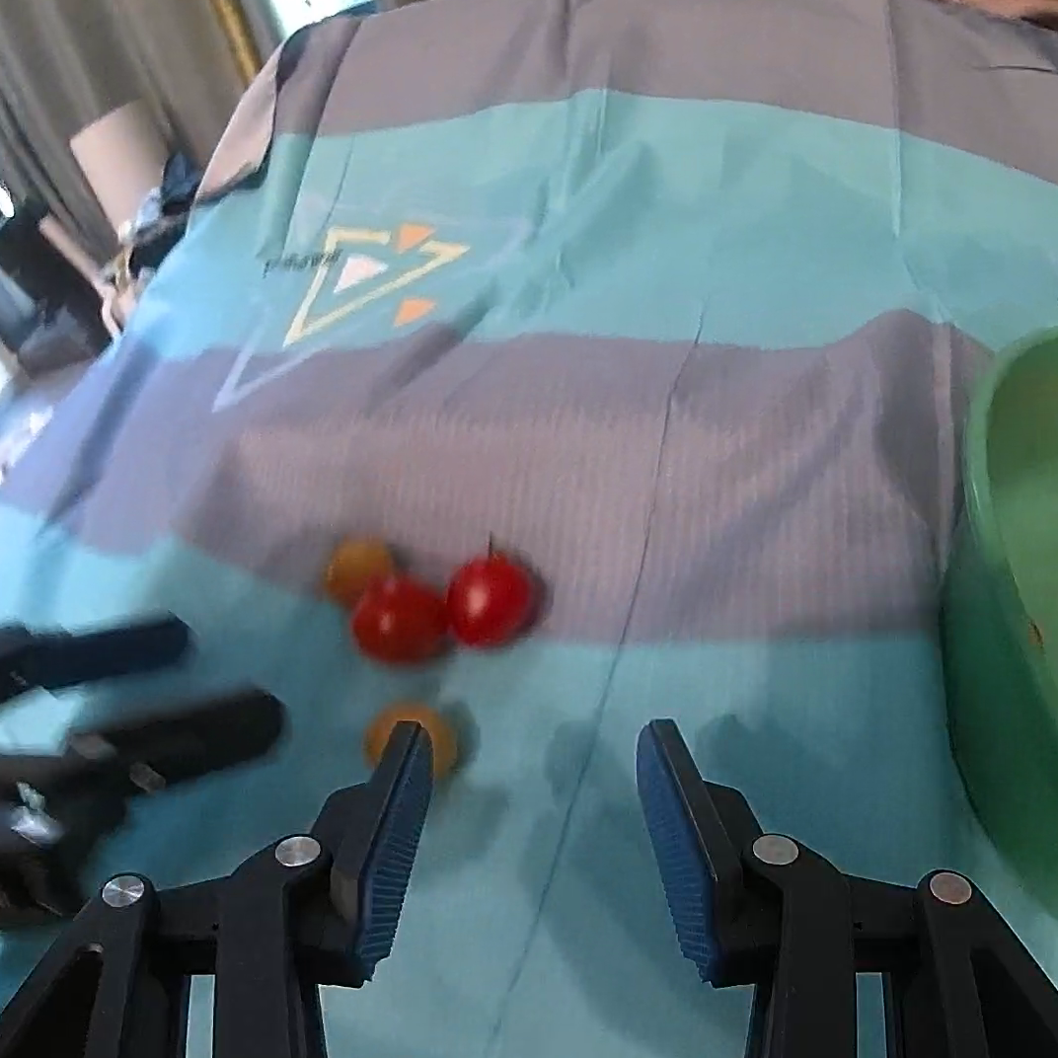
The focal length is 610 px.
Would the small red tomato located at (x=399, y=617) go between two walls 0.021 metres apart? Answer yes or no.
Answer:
no
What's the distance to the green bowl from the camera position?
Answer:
0.156 metres
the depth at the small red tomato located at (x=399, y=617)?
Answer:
0.188 metres
